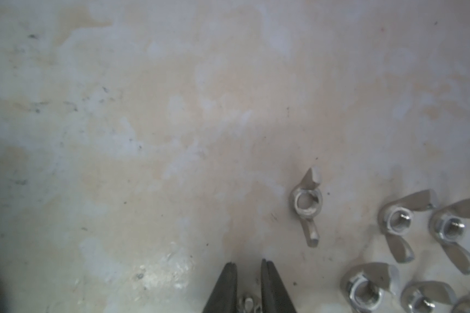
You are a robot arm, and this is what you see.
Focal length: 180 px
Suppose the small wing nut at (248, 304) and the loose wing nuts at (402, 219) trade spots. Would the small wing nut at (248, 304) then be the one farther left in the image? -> no
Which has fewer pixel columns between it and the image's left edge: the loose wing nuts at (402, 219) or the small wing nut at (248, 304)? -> the small wing nut
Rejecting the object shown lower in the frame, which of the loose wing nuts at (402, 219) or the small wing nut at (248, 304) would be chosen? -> the loose wing nuts
